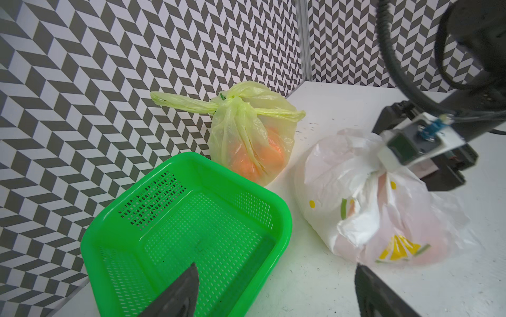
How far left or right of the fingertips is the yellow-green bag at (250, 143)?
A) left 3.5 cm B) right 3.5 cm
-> A
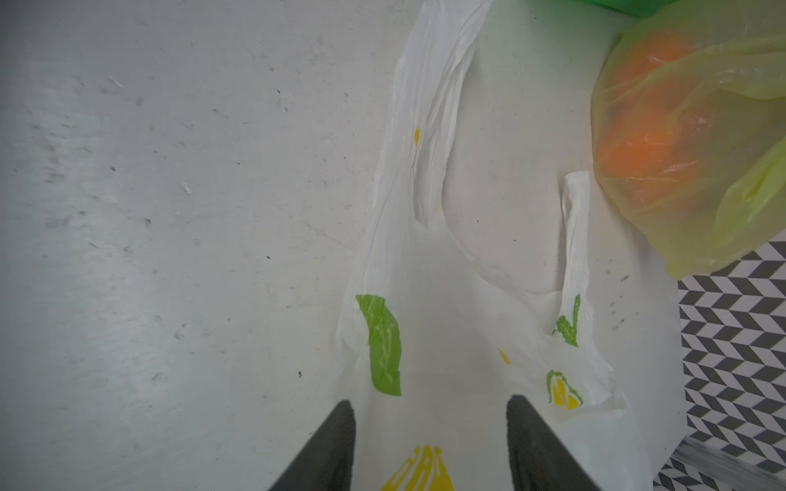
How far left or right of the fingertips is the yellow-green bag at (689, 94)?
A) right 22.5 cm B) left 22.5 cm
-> A
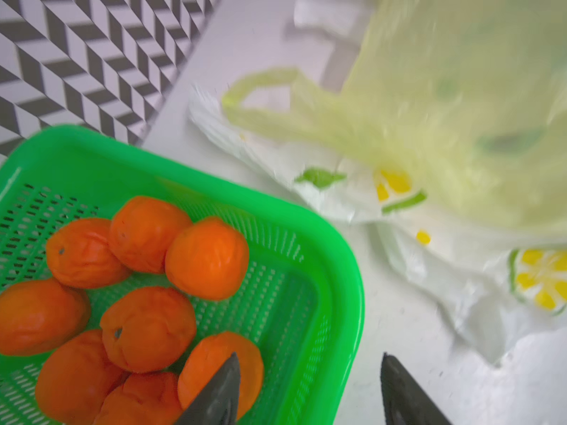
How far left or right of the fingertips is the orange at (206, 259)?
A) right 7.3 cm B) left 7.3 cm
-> B
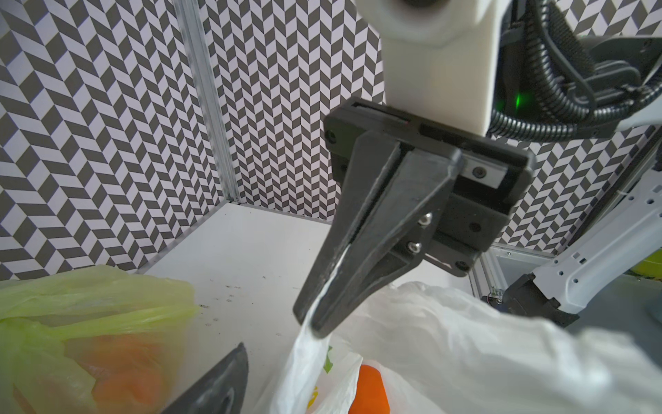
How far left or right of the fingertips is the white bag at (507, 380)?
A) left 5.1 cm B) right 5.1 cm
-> B
